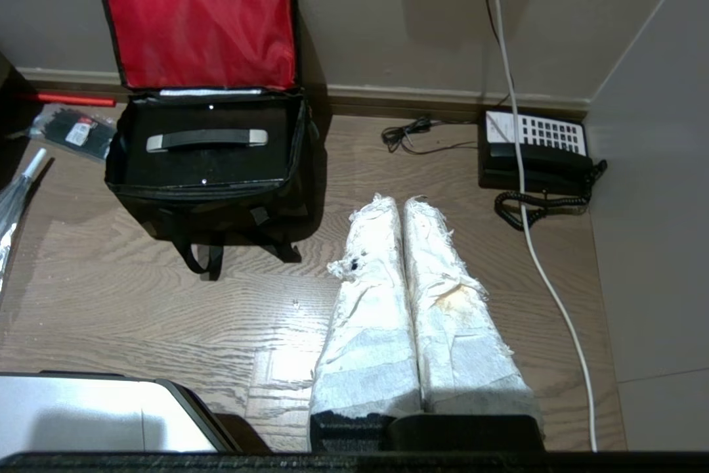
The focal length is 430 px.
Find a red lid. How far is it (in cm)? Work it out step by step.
Pixel: (190, 43)
Endpoints: (114, 44), (294, 44)
Apparent size = 294 - 114 = 180 px
Physical size ≈ 30.7 cm
Distance from the camera = focal length * physical size / apparent size = 430 * 30.7 / 180 = 73.3 cm
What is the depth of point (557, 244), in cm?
80.6
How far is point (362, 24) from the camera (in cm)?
71.1
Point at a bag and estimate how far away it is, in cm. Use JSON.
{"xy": [211, 176], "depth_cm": 68.3}
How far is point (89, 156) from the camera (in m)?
0.870
